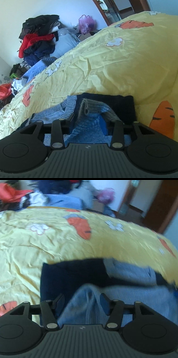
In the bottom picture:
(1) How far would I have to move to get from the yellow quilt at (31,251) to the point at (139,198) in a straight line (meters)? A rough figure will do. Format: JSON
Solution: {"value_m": 4.16}
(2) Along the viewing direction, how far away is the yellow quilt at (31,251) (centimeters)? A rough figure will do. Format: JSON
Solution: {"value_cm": 25}
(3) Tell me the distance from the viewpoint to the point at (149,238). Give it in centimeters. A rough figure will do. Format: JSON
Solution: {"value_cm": 51}
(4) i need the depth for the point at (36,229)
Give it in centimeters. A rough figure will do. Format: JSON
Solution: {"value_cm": 30}
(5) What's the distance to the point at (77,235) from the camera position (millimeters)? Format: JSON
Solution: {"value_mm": 342}
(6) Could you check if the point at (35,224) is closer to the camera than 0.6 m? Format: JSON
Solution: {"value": true}
